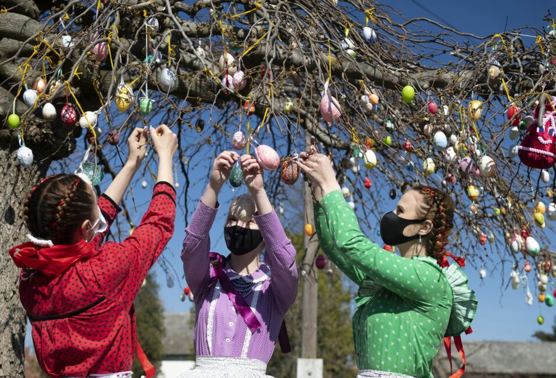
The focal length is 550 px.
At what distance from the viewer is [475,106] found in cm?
225

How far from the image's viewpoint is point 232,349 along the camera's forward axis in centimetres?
188

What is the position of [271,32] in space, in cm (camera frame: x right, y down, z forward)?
(-3, -69, 241)

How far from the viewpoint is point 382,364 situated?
1.70m

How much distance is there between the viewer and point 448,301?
1763 mm

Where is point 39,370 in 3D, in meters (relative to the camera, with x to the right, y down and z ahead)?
(-5.46, 4.13, 12.48)

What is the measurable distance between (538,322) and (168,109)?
3019 millimetres

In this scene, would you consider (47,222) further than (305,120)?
No

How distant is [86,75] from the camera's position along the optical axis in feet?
9.63

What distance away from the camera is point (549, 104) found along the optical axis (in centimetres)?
217

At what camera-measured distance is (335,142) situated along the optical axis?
11.7 feet

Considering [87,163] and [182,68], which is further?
[182,68]

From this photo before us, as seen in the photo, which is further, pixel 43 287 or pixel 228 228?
pixel 228 228

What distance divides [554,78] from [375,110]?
94 cm

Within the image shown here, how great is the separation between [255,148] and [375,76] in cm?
122

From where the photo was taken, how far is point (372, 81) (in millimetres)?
2938

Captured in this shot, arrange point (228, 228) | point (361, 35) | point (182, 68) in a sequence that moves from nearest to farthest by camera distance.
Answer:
point (228, 228) → point (361, 35) → point (182, 68)

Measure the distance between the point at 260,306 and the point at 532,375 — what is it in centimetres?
1950

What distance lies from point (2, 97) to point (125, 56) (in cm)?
65

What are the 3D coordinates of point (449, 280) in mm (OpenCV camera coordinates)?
(570, 304, 1816)

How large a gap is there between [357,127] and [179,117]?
2063mm

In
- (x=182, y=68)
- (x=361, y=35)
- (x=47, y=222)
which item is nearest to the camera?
(x=47, y=222)

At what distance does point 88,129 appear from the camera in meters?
2.86
